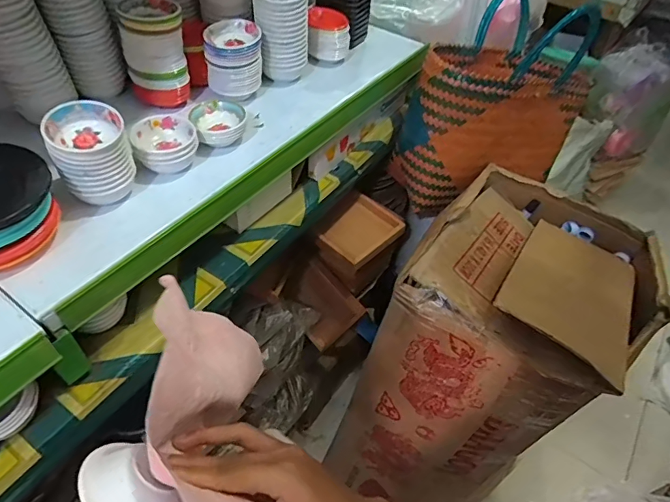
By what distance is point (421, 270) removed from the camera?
0.727 meters

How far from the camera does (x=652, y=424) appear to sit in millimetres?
1454

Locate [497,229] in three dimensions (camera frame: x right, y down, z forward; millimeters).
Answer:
(319, -42, 902)

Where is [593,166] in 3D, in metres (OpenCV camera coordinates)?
(1.091, -0.355, 1.953)

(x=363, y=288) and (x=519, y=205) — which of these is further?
(x=363, y=288)

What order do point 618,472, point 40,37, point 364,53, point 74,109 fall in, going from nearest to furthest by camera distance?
point 74,109 < point 40,37 < point 364,53 < point 618,472

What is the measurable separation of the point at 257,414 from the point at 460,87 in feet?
2.671

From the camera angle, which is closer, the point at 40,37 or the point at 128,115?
the point at 40,37

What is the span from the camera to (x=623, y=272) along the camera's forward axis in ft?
2.862

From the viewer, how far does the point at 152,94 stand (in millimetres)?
766

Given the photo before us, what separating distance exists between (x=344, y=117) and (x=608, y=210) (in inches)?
68.48

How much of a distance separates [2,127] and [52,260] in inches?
14.51

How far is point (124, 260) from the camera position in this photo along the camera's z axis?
571 mm

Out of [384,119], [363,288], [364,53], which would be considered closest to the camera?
[364,53]

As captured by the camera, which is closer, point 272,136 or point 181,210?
point 181,210

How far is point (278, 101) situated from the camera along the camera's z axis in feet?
2.675

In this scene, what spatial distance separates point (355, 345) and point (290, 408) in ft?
0.928

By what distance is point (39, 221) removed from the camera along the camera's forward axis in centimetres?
54.1

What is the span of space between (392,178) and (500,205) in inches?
10.37

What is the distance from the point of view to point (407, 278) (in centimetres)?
71.8

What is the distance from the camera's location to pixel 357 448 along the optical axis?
1.060 m

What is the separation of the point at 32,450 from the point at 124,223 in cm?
29.0

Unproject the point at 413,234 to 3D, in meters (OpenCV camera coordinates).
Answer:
(0.210, -0.044, 1.220)
